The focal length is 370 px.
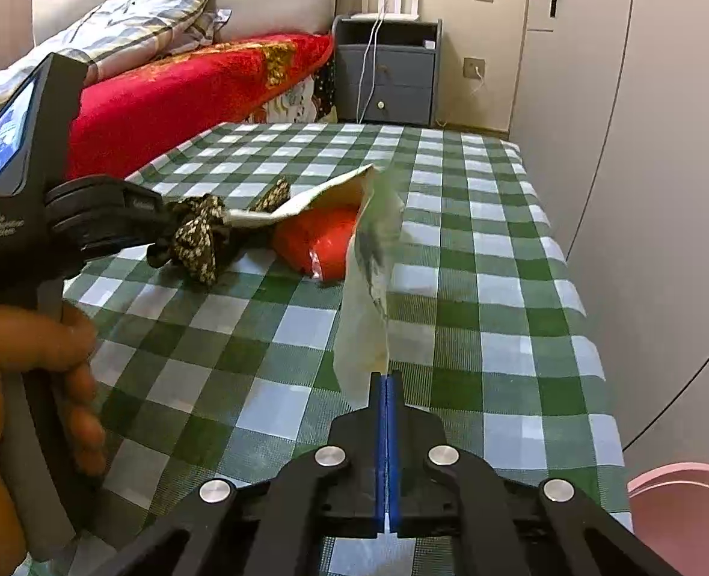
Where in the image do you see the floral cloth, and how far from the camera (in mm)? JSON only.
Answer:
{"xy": [199, 243], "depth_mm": 234}

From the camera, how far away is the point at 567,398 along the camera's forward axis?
0.17 m

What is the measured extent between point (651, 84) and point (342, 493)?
615 mm

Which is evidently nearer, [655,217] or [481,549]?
[481,549]

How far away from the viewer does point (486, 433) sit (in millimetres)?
162

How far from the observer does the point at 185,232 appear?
0.24 m

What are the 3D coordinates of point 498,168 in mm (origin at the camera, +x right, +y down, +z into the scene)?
(173, -147, 408)

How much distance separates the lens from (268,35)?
38.49 inches

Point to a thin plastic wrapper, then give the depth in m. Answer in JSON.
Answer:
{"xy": [370, 273], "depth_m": 0.143}

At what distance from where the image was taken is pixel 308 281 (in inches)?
9.92

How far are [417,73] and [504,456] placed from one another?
3.763 feet

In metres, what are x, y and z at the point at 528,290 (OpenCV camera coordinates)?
(0.122, 0.002, 0.239)

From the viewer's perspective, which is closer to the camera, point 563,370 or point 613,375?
point 563,370

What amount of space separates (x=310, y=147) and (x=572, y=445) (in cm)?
44.7

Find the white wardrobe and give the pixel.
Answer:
[686,141]

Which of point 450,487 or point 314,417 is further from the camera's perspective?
point 314,417

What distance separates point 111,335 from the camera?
213 millimetres

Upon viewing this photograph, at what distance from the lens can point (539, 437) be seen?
15.6 cm

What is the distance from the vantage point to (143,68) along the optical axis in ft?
2.03

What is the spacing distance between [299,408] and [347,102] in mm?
1137
